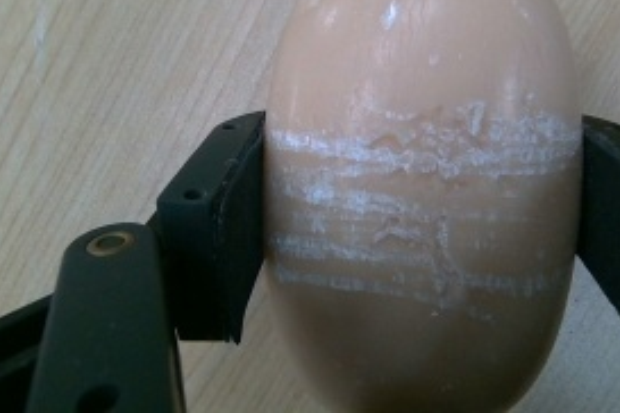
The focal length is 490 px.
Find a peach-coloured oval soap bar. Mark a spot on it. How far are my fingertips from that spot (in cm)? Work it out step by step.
Where the fingertips would meet: at (409, 149), depth: about 11.2 cm
Peach-coloured oval soap bar: at (423, 135), depth: about 7.3 cm
Ahead = object depth - fingertip depth = 7.3 - 11.2 = -3.9 cm
Right of the fingertips: about -0.1 cm
Down from the fingertips: about -0.3 cm
Distance = sqrt(ahead^2 + right^2 + down^2) = sqrt((-3.9)^2 + (-0.1)^2 + (-0.3)^2) = 3.9 cm
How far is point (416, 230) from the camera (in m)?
0.073
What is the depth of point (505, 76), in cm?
7.4
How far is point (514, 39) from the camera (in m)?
0.076
